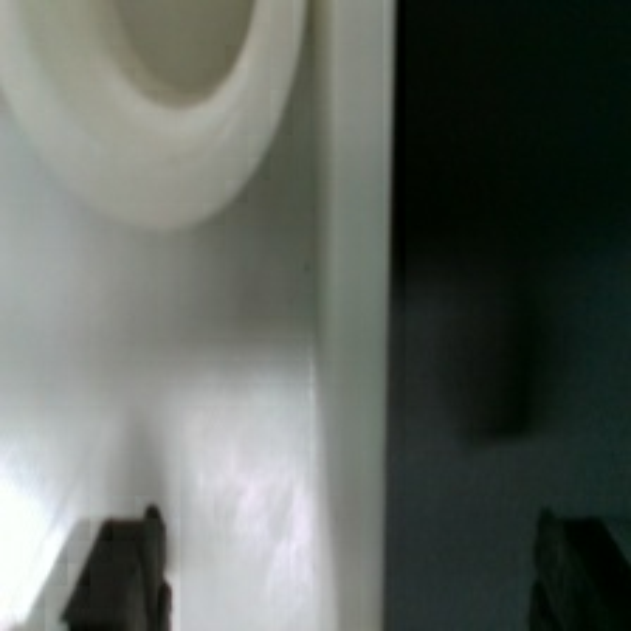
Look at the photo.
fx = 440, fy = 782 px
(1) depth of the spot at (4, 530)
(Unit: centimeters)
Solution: 10.1 cm
